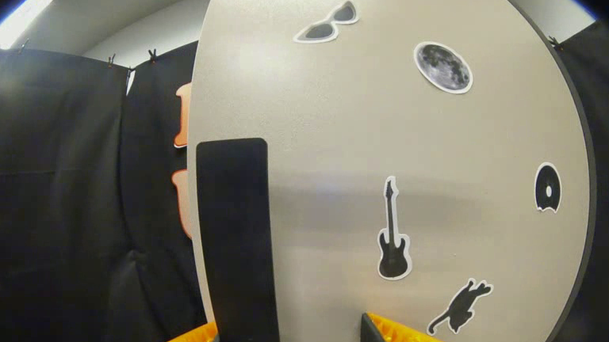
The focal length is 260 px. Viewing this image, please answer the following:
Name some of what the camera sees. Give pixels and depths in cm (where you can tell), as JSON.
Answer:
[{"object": "black handle", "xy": [239, 257]}, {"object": "cabinet door", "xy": [418, 154], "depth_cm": 14.1}]

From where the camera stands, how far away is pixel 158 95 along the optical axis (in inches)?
34.69

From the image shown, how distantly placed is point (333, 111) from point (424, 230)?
0.310 ft

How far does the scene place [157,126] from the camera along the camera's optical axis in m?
0.859

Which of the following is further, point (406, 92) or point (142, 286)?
point (142, 286)

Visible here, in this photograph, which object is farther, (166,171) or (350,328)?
(166,171)

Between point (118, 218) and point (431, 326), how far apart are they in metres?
1.034

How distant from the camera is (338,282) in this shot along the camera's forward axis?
5.24 inches

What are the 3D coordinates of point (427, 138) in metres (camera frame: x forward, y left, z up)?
(0.143, -0.073, 0.025)

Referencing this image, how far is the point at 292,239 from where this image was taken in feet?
0.450

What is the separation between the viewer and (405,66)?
14.9 centimetres

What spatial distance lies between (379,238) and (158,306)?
1.004 m

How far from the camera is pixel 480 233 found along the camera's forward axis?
13.4 centimetres

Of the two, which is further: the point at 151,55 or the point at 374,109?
the point at 151,55

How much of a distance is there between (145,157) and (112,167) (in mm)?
153

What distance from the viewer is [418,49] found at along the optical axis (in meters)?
0.150

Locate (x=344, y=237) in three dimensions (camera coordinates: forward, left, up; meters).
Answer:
(0.137, -0.022, -0.041)

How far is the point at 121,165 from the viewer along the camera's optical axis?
855 mm
